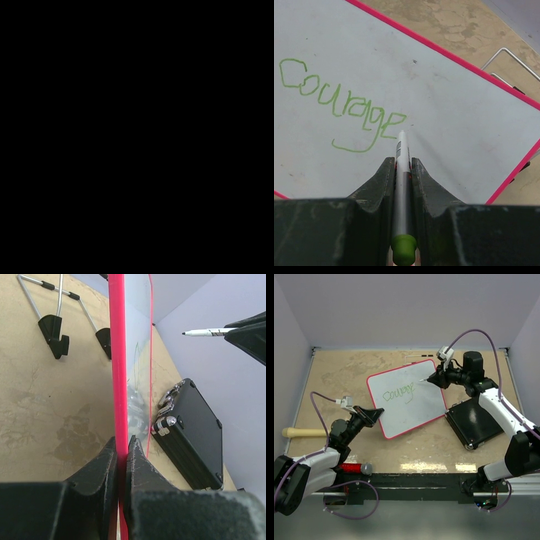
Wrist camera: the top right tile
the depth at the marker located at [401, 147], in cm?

Somewhere near 16.3 cm.

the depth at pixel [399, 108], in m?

Close to 0.247 m.

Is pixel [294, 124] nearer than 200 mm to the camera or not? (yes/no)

no

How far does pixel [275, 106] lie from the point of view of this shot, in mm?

It's roughly 269 mm from the lens.

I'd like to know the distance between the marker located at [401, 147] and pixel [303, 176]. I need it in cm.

~19.4 cm

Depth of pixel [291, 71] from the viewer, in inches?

Maybe 10.0 in.

